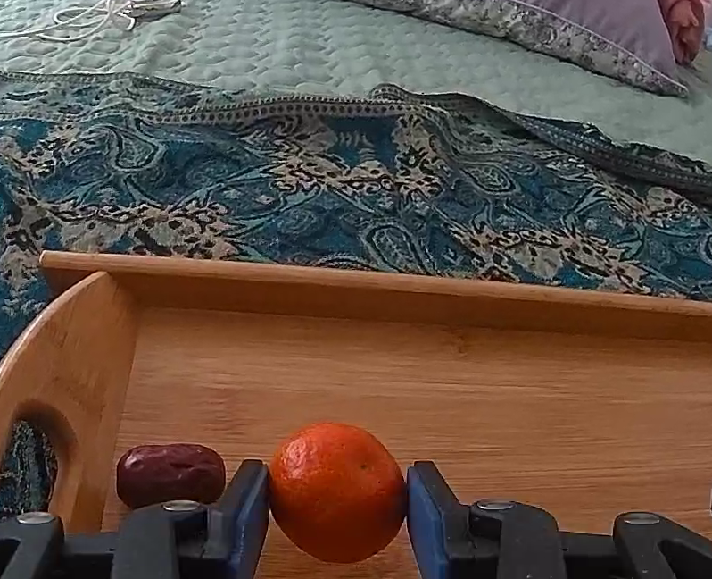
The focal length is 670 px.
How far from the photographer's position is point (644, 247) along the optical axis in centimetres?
38.1

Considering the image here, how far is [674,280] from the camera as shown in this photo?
35.9cm

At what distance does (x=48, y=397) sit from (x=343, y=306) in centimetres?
12.1

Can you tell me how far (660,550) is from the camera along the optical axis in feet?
0.283

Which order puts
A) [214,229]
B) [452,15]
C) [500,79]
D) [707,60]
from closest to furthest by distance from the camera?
[214,229] → [500,79] → [452,15] → [707,60]

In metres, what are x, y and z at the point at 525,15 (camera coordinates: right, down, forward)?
(0.211, -0.341, 0.762)

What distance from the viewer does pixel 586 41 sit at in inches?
29.63

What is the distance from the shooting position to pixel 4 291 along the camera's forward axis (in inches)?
9.99

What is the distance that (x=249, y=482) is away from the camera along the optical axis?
131mm

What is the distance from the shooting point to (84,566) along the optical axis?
3.48 inches

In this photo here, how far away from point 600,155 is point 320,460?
393mm

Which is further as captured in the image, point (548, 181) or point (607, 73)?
point (607, 73)

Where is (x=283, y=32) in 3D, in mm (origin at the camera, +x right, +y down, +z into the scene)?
(-74, -265, 651)

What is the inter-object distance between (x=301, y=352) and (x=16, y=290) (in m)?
0.125

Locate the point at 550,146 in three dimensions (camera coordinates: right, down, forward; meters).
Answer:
(0.147, -0.109, 0.483)

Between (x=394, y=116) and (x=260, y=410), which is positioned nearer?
(x=260, y=410)

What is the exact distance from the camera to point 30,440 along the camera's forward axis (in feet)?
0.633

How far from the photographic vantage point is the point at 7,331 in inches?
9.21

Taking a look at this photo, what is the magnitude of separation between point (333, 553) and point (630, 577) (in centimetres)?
7.5

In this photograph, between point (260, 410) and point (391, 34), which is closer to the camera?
point (260, 410)

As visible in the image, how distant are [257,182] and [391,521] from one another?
256mm

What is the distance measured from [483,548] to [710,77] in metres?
1.042

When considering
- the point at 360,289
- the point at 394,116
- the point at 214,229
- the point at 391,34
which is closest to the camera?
the point at 360,289
